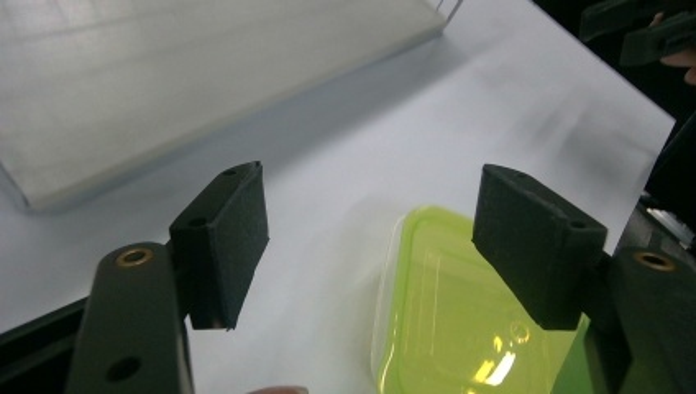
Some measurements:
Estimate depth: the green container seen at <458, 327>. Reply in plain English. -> About 179 millimetres.
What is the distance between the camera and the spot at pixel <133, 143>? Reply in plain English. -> Somewhere near 202 millimetres.
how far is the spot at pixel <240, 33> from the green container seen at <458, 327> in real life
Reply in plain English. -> It comes to 253 millimetres.
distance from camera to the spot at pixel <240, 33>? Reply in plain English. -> It's 271 millimetres away.
